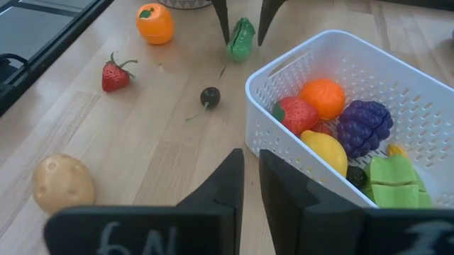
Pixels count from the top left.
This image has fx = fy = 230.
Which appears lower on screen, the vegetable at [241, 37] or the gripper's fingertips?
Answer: The gripper's fingertips are lower in the image.
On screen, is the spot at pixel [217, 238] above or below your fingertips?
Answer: The spot at pixel [217, 238] appears below the fingertips in the picture.
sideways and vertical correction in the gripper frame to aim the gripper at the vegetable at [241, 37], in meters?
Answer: Shift 0.010 meters to the right and 0.059 meters up.
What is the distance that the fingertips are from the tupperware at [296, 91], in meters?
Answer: The gap is 0.186 meters.
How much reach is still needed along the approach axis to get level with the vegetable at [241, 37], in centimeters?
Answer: 24.6 centimeters from the fingertips.
